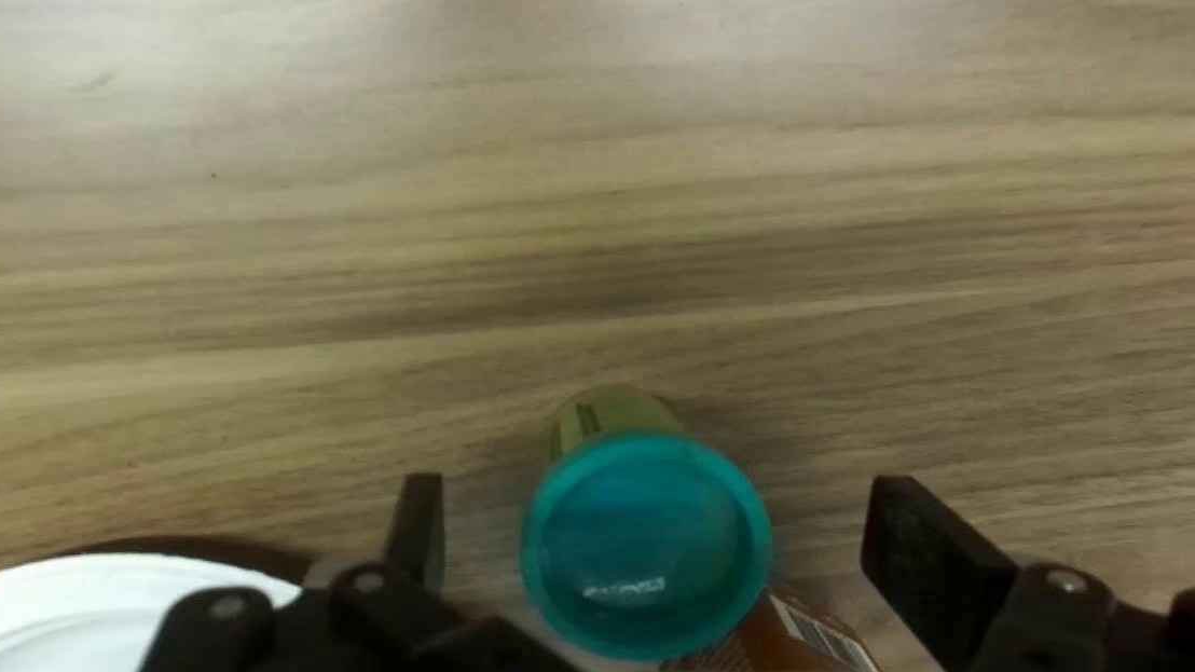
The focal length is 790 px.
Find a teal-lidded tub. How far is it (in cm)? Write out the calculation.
Location: (645, 544)
Endpoints: (534, 494), (770, 572)
Span in the image = √((770 − 534)² + (572 − 494)²) = 249 px
Real span ≈ 5.2 cm
Distance from the camera = focal length × real span / span in the image = 790 × 5.2 / 249 = 16.5 cm
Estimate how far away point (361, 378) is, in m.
0.21
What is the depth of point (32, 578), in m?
0.20
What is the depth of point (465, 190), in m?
0.19
